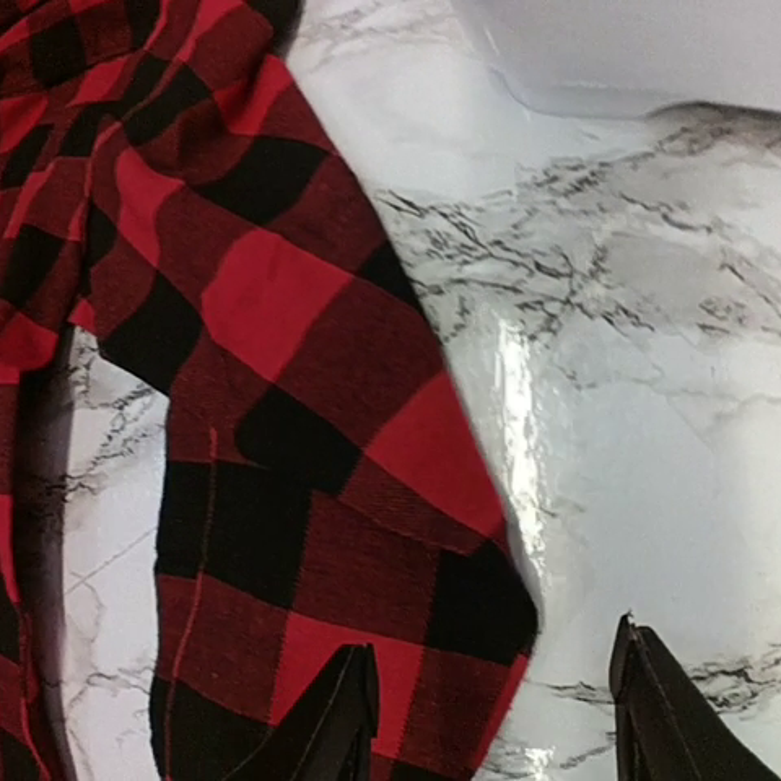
Looking through the gripper camera, what's the vertical distance between the gripper's aim line and the flannel at x=165, y=202? Roughly is fine. Say it as you would aloud.
=> Up: three inches
How far ahead of the fingertips is the flannel at x=165, y=202, measured along the gripper's pointing direction? Roughly is fine. Say it as you would aloud.
=> Five inches
